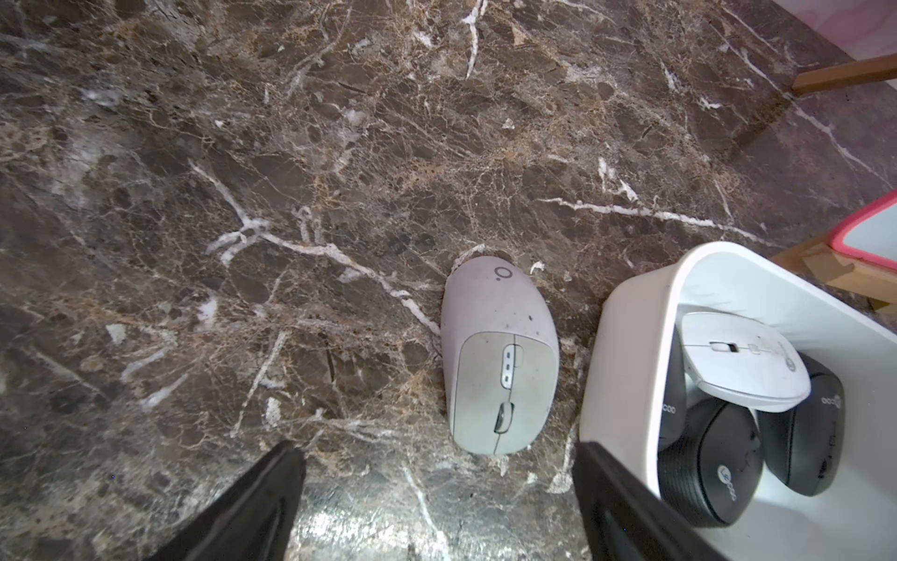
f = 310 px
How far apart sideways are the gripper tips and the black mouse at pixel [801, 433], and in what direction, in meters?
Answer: 0.262 m to the right
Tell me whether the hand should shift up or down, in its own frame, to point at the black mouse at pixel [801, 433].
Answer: down
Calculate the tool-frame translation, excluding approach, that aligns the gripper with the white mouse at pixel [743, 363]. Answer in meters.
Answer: 0.204 m to the right; 0.053 m down
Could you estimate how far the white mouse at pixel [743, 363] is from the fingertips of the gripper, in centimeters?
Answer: 23.4 cm
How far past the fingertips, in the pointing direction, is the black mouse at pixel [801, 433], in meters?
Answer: 0.091 m
